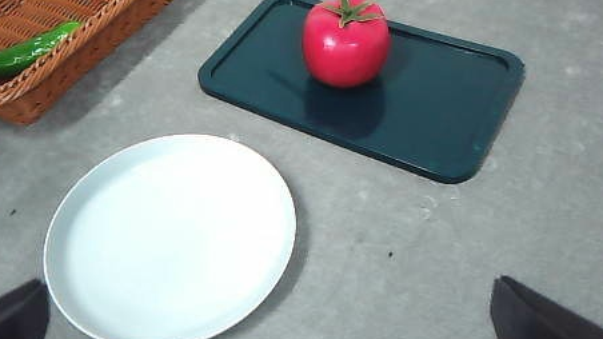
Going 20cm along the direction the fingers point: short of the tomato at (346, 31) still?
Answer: Yes
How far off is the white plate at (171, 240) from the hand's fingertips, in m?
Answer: That's about 0.34m.
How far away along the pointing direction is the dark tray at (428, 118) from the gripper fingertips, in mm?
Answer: Still 383mm.
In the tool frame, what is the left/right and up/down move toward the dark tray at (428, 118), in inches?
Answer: Move the gripper 5in to the right and 3in down.
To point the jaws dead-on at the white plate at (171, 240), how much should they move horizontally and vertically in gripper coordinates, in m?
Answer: Shift 0.07m to the left and 0.15m down.
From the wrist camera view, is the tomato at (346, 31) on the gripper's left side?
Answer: No
